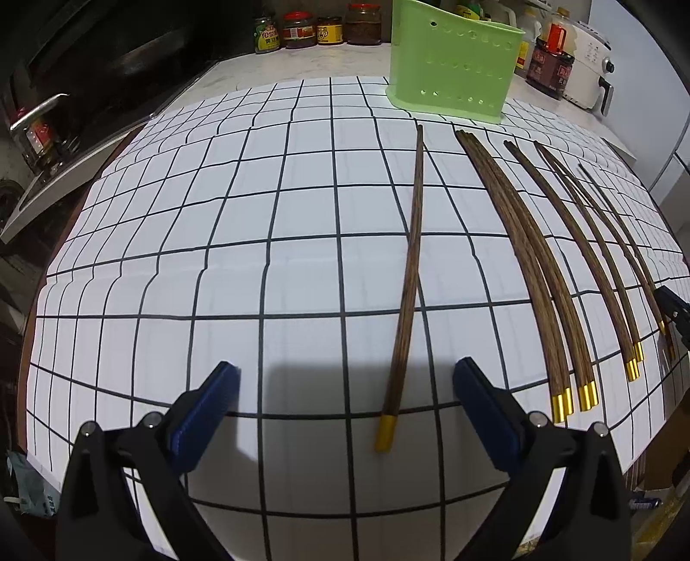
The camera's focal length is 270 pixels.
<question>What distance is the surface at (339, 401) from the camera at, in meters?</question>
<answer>about 0.109 m</answer>
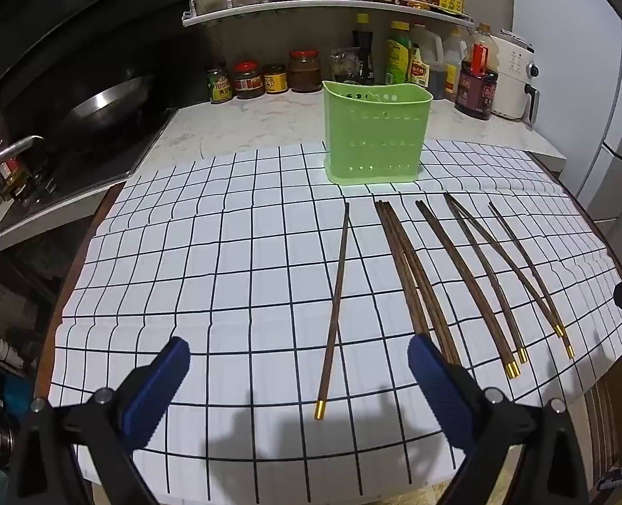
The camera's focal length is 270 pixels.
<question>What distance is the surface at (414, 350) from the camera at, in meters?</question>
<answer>about 0.108 m</answer>
